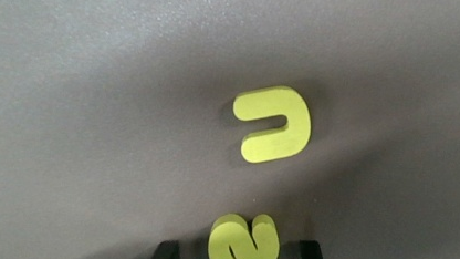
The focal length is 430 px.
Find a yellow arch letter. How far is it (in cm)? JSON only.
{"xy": [231, 238], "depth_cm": 14.8}
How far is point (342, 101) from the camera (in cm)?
14.9
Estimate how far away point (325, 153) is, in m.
0.152
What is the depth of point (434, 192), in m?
0.157
